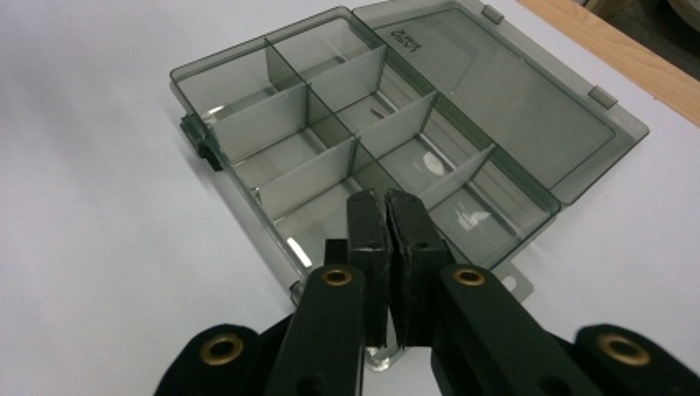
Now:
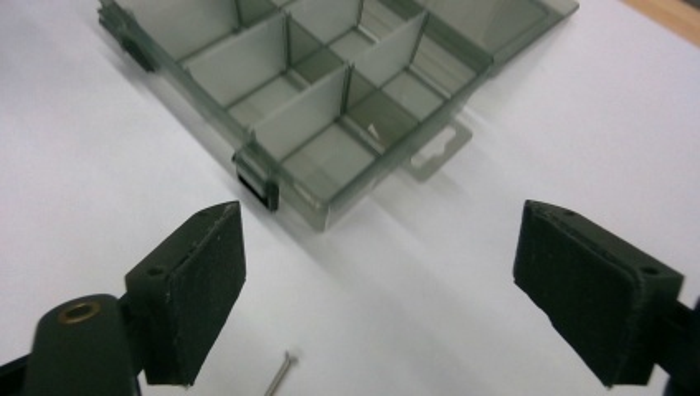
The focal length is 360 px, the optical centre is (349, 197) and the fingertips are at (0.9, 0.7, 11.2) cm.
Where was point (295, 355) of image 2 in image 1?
out of view
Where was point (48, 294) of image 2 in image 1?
out of view
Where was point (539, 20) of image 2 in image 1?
[605, 142]
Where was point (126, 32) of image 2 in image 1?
[203, 141]
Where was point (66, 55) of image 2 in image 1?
[146, 143]
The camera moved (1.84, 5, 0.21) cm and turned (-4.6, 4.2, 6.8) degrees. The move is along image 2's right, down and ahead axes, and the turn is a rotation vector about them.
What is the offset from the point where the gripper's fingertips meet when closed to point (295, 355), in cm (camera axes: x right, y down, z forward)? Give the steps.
Same point in image 1: out of view, so can't triangulate
Depth ≈ 15.7 cm
Right of the camera = (x - centre x) × depth / focal length = (295 - 349) × 15.7 / 360 = -2.4 cm
Down from the camera = (y - centre y) × depth / focal length = (355 - 197) × 15.7 / 360 = 6.9 cm
From the fingertips = (right, down, depth) - fingertips = (-2.4, 6.9, 15.7) - (0.9, 0.7, 11.2) = (-3.3, 6.2, 4.5) cm
Between the fingers? no
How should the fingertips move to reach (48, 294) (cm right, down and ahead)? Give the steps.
Same point in image 1: out of view, so can't triangulate
Depth ≈ 15.7 cm
Right of the camera ≈ -13.3 cm
Down from the camera ≈ 4.3 cm
From the fingertips = (right, down, depth) - fingertips = (-13.3, 4.3, 15.7) - (0.9, 0.7, 11.2) = (-14.2, 3.6, 4.5) cm
Between the fingers? no
